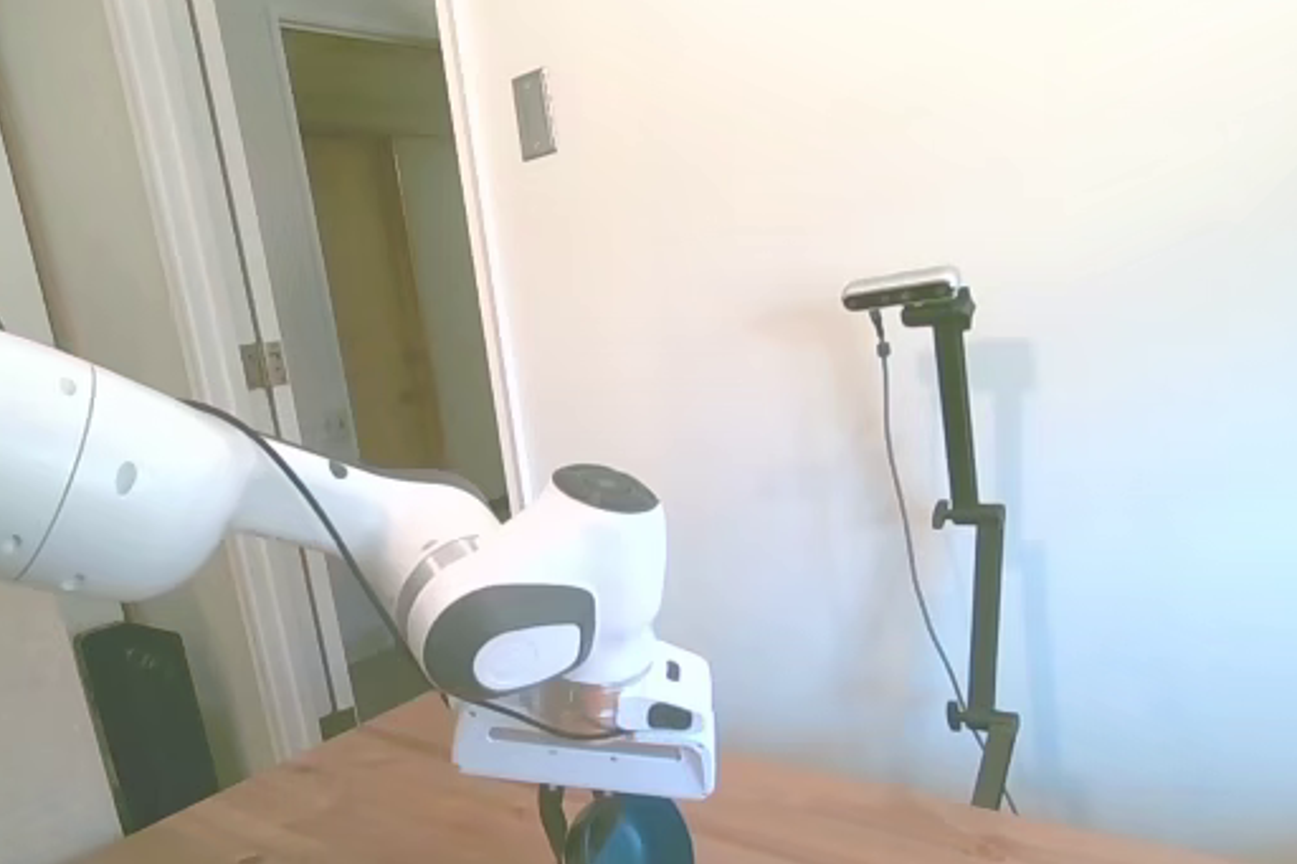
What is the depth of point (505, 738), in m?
0.735
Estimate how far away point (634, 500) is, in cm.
61.5
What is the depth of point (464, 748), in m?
0.743
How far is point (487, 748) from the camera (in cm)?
74.1
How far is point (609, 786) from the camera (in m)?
0.750
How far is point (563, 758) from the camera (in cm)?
73.9
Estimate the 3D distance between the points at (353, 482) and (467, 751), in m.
0.226
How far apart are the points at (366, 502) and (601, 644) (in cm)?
17.8
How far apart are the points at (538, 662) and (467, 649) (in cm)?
4.8
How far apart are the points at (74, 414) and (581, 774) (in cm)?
43.7
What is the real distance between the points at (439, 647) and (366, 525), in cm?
11.7
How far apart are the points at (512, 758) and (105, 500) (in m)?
0.382
